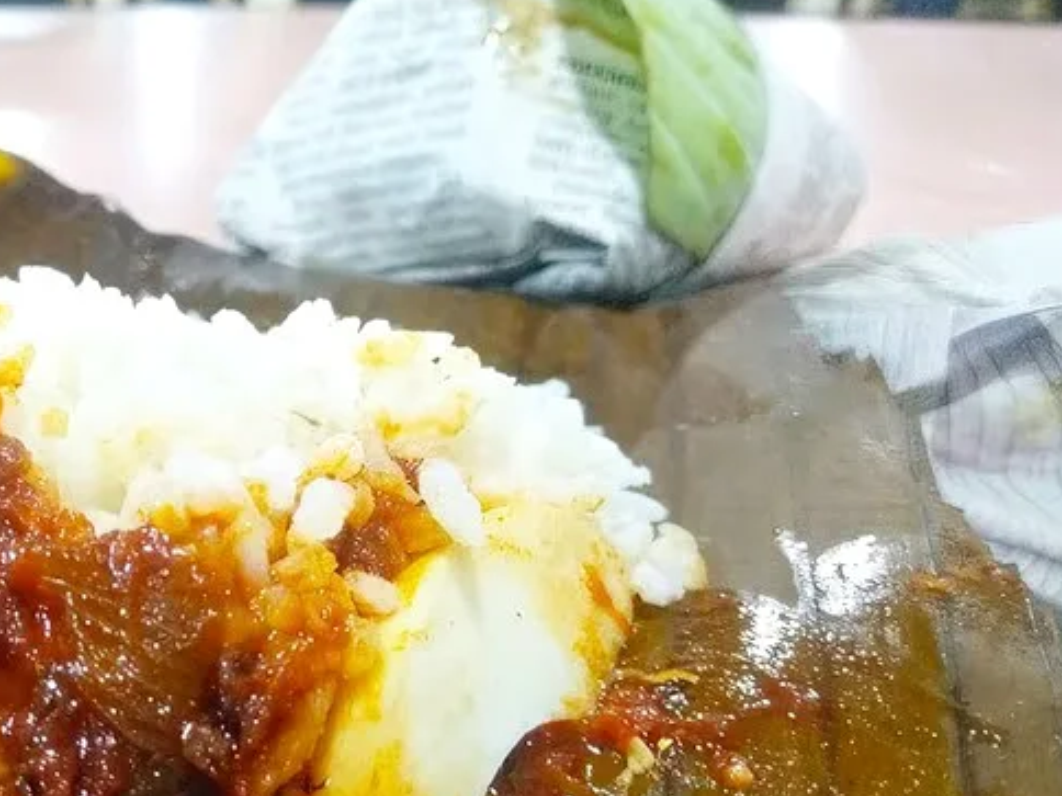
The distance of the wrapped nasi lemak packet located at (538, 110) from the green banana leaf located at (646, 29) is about 26 millimeters.
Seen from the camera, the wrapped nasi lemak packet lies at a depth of 422 millimeters.
